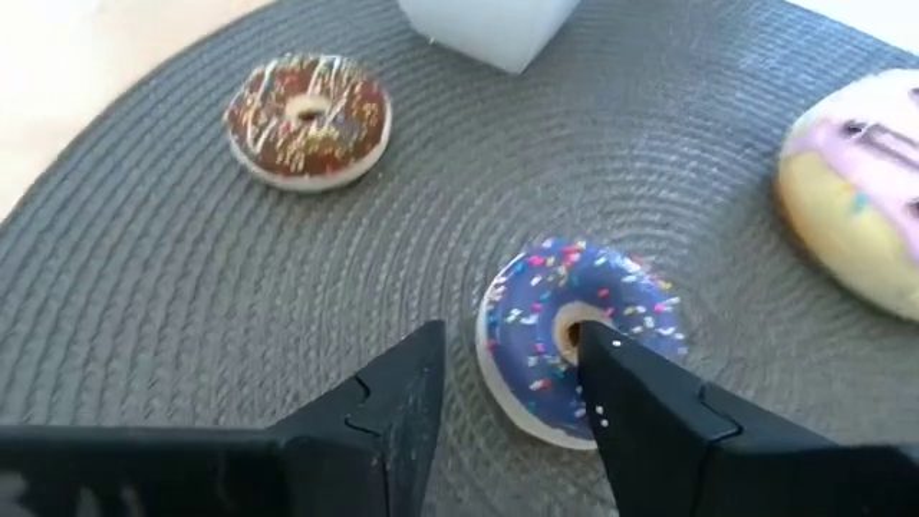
lateral delta fingertips to the tiny brown donut located at <310, 118>
Roughly is fine. Reply in plain English.
=> Relative to the jaws, the side-to-side position of the tiny brown donut located at <310, 118> is 6 centimeters to the left.
find the forward offset of the tiny brown donut located at <310, 118> from the fingertips along the tool axis
Roughly is fine. Reply in plain English.
=> The approach-axis offset between the TCP and the tiny brown donut located at <310, 118> is 5 centimeters.
How much should the hand move up or down, in its own frame, to line up with the tiny brown donut located at <310, 118>? Roughly is fine. Reply in plain English.
=> The vertical component of the tiny brown donut located at <310, 118>'s offset from the gripper axis, in the wrist image, is 5 centimeters up.
